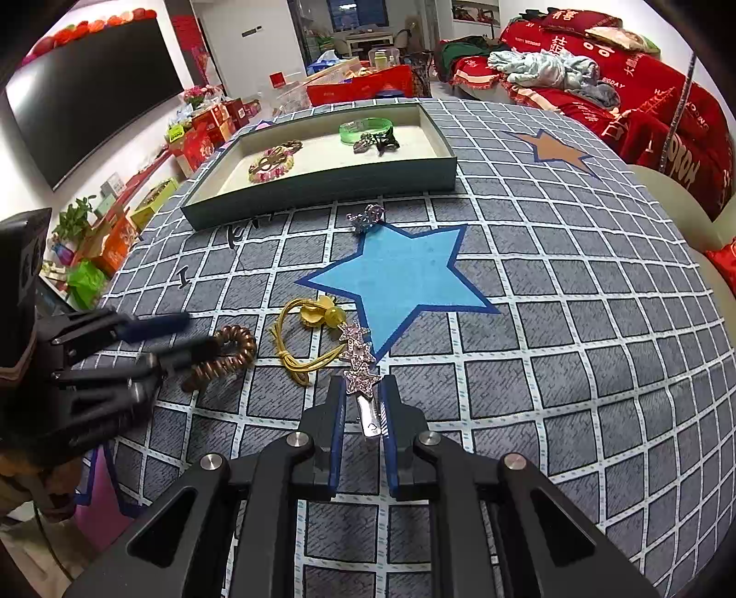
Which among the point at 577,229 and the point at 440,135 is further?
the point at 440,135

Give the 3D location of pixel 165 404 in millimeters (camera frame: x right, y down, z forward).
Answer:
(-143, 66, 165)

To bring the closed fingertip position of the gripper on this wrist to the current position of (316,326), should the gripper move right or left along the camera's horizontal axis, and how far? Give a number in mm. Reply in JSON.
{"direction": "left", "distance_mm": 29}

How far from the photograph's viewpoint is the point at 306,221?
24.6 cm

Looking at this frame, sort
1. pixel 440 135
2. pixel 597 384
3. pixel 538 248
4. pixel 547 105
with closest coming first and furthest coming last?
pixel 597 384 < pixel 538 248 < pixel 440 135 < pixel 547 105

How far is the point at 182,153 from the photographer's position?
1.612 metres

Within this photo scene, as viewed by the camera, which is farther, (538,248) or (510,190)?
(510,190)

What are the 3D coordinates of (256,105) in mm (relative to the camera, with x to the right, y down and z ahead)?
(-1278, -2587, 2618)

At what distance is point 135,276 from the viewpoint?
0.263 metres

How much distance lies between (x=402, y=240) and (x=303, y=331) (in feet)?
0.338

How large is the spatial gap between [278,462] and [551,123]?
616 millimetres

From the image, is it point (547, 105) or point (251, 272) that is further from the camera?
point (547, 105)

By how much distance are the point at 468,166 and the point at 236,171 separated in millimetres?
317

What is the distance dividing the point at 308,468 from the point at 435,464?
0.036m

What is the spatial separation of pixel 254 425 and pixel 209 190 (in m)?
0.303

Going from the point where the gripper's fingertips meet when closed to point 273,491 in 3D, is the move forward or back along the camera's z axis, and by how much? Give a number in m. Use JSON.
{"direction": "back", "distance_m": 0.072}

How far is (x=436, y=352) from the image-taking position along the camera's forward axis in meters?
0.160

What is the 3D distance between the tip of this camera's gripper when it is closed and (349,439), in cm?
3.2

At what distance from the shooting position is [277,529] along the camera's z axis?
0.152 feet

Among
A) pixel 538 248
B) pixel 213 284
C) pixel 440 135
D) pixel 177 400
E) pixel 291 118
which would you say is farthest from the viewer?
pixel 291 118

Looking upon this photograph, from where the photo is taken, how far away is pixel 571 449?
112 millimetres

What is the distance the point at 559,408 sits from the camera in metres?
0.125

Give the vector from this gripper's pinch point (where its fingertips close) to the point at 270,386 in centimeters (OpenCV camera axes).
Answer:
(-5.6, 0.8, 3.5)

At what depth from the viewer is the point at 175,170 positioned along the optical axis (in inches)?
67.38

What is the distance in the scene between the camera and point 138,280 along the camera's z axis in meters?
0.256

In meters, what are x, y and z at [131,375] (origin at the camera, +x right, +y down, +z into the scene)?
(-0.112, 0.030, 0.103)

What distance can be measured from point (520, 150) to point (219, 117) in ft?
8.902
